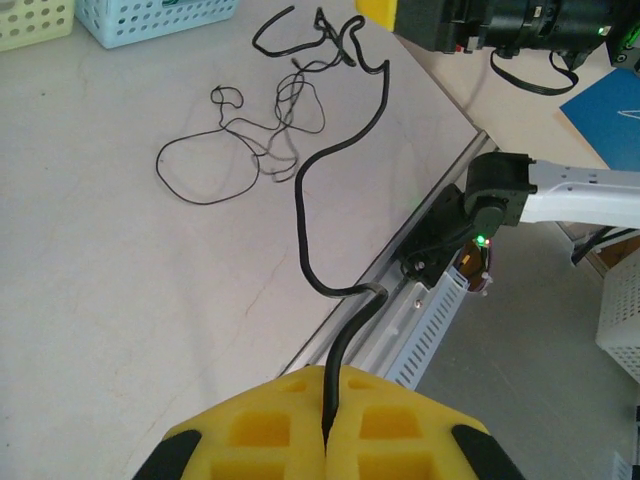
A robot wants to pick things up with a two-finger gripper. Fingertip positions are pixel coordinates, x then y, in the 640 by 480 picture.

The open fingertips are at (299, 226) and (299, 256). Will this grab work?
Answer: No

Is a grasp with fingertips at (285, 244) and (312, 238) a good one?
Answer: Yes

